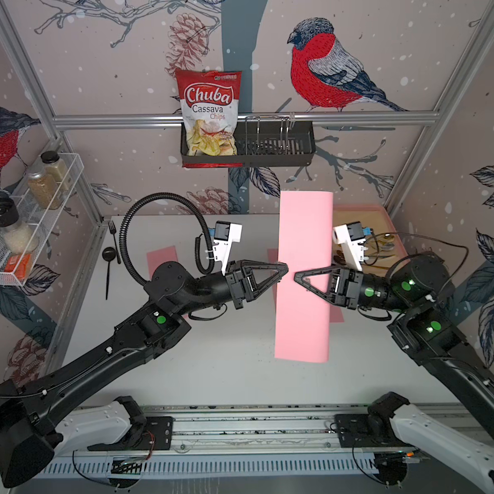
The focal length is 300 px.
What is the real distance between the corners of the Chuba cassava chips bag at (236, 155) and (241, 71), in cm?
22.6
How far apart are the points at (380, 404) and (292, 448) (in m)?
0.235
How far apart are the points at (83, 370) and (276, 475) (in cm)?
54.6
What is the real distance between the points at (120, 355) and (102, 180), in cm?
84.8
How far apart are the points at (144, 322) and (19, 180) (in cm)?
60.5
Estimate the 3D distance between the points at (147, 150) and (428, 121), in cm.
92.0
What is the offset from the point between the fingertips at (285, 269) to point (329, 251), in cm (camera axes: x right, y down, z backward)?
7.4, -3.2, 0.5
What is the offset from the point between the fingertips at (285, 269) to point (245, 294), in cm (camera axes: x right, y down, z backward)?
-7.1, 4.2, 1.4
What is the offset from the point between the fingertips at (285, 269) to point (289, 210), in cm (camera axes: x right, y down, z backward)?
0.7, -10.4, -0.2
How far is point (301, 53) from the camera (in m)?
0.846
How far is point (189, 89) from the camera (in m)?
0.830
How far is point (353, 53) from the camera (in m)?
0.844
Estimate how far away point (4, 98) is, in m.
0.783
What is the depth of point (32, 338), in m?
0.869
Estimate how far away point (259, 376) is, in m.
0.839
